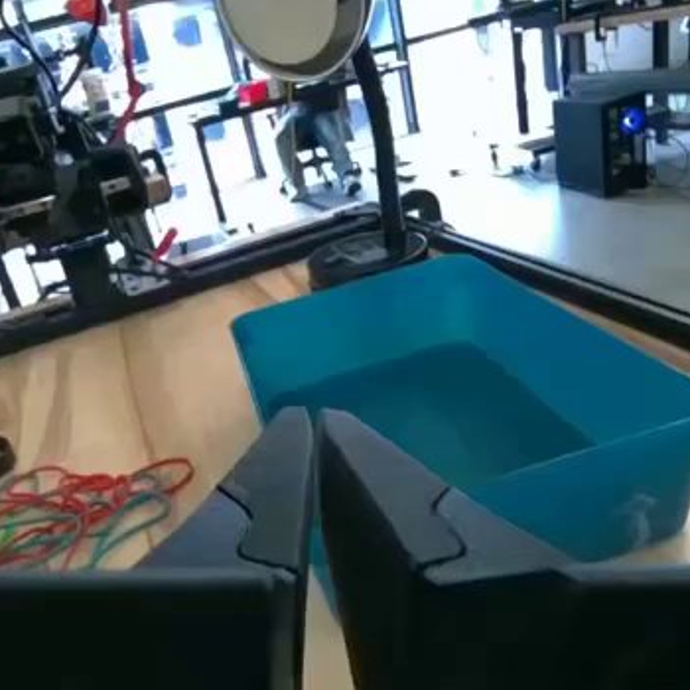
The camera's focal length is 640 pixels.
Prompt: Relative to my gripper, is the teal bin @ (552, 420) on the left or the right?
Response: right

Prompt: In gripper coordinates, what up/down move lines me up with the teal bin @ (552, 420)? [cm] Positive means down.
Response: 12.7

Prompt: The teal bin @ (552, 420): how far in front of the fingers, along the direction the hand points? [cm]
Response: 24.2

